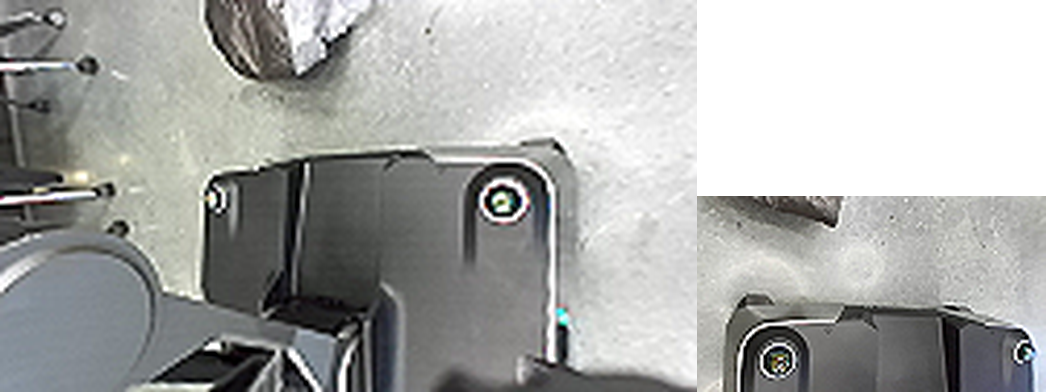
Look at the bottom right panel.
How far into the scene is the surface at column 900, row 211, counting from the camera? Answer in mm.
Roughly 812 mm.
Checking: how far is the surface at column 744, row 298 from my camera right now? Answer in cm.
Roughly 56.2 cm.
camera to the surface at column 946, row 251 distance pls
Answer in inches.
Roughly 35.9 in.
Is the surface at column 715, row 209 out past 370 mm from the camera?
Yes.
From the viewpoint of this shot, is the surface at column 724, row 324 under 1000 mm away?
Yes.
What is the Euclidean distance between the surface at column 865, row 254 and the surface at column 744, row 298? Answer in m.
Roughly 0.354 m.
